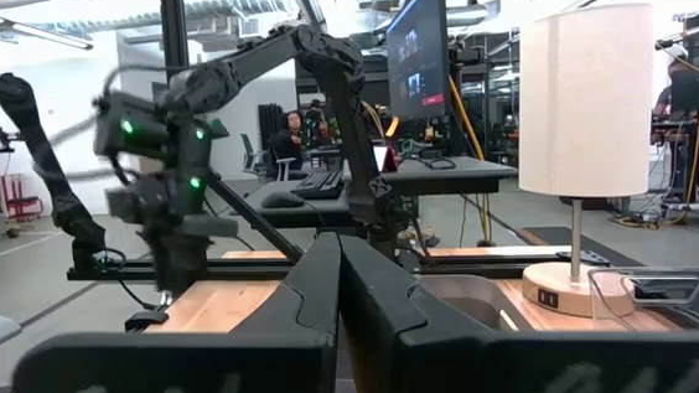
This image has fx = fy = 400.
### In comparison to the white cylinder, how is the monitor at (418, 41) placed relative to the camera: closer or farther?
Farther

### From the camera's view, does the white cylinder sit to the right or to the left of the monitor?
Right

